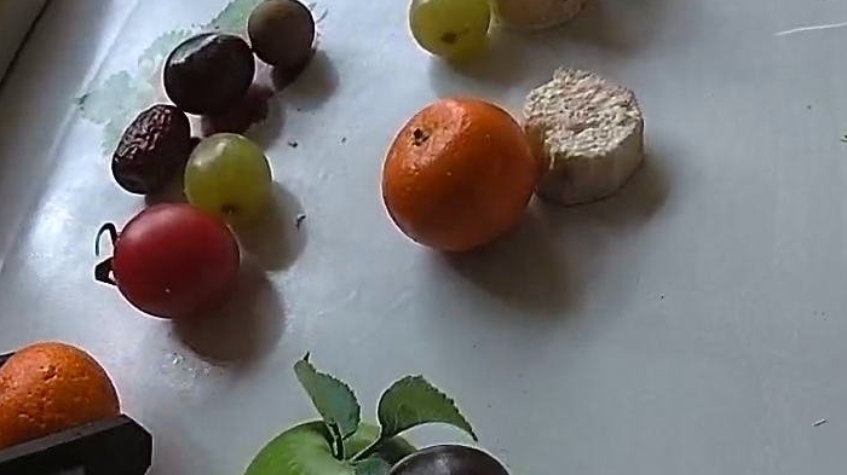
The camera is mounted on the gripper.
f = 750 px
Suppose the tangerine @ (x=457, y=180) is moved to where the red tomato @ (x=174, y=256) now sits. Which way does it go in the image, left or right? Answer in JSON. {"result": "left"}
A vertical line sweeps across the photo from right to left. Which does it reach last, the tangerine @ (x=457, y=180) or the red tomato @ (x=174, y=256)? Answer in JSON. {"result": "the red tomato"}
Using the usual image convention with the origin at the top-left corner, which has a smaller row index: the tangerine @ (x=457, y=180) or the red tomato @ (x=174, y=256)? Answer in JSON. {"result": "the tangerine"}
